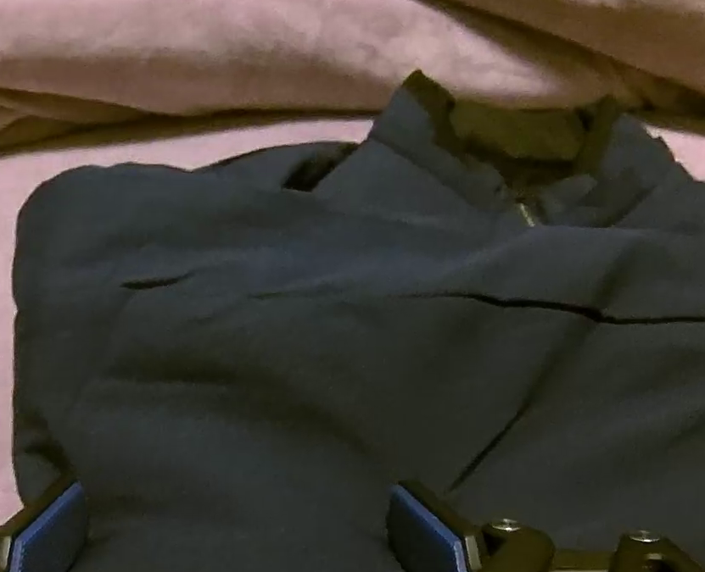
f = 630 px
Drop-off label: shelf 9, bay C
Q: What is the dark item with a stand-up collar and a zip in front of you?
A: A dark navy jacket
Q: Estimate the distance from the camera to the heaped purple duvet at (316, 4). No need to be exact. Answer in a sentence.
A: The camera sees the heaped purple duvet at (316, 4) at a depth of 44 cm.
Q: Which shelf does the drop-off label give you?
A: Shelf 9
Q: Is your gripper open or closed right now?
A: It's open
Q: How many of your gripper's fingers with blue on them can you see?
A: You can see two fingers with blue on them.
